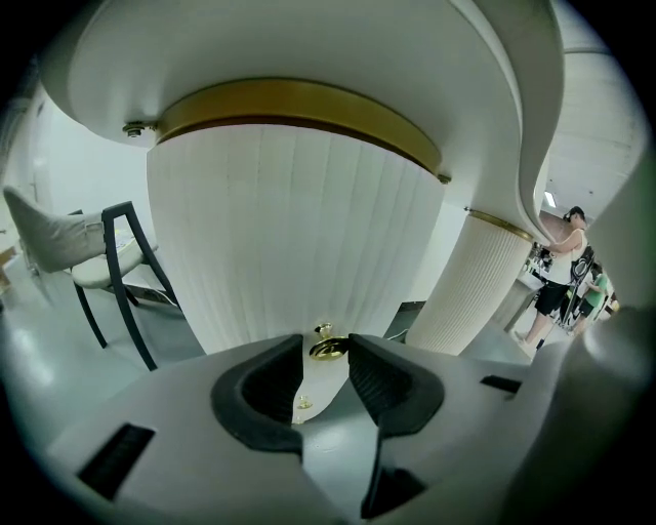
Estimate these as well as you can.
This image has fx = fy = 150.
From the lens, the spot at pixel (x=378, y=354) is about 8 centimetres away.
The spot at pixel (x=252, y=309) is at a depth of 10 centimetres.
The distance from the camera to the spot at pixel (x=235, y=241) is 7 centimetres.
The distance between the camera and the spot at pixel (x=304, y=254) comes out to 8 centimetres.
